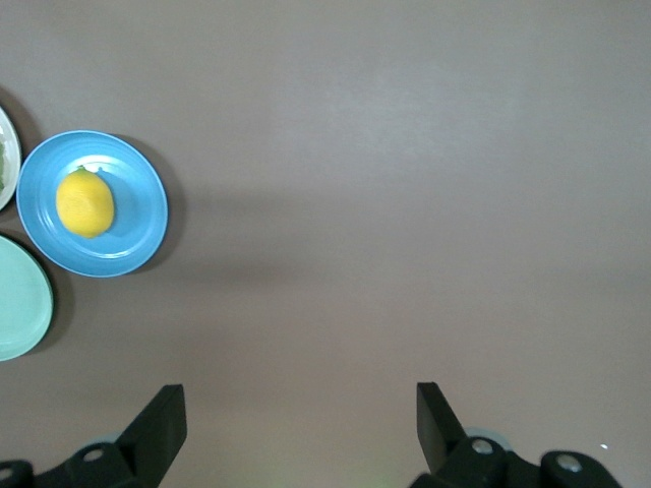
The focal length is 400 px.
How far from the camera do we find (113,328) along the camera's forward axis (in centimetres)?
59.3

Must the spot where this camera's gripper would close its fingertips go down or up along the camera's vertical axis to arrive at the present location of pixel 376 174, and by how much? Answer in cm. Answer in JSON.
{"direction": "up", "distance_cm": 15.8}

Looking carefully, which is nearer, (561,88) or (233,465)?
(561,88)

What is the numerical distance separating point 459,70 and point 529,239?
0.258m

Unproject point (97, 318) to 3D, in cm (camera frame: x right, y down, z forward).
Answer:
(-34.8, 11.0, 58.9)

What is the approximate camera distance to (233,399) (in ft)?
2.042

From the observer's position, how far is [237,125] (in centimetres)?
52.8

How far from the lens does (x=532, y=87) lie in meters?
0.521

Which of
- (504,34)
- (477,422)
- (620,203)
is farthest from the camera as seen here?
(477,422)

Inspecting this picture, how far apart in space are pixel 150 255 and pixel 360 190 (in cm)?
30.8

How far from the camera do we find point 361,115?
52.7cm

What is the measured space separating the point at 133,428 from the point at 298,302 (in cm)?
47.2

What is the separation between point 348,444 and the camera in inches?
25.37

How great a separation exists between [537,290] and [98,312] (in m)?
0.661

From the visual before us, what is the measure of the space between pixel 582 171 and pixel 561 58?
154 mm

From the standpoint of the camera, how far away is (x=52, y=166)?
0.522m

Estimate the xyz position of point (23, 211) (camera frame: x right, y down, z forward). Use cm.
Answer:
(-41.3, -4.6, 52.9)

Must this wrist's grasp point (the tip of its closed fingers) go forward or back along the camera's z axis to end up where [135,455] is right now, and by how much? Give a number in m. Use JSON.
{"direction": "back", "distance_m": 0.051}

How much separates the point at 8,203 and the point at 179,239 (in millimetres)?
242

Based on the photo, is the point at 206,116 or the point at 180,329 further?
the point at 180,329

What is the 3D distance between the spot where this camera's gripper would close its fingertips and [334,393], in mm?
492

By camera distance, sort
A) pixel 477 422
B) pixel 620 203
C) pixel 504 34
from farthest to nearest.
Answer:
pixel 477 422 > pixel 620 203 > pixel 504 34

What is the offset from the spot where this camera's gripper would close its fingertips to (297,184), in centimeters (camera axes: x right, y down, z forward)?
(-3.2, -14.4, 38.3)

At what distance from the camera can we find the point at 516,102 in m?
0.525

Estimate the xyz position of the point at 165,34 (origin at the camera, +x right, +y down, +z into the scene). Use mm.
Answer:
(-209, -272, 501)

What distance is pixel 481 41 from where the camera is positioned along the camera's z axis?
1.664ft
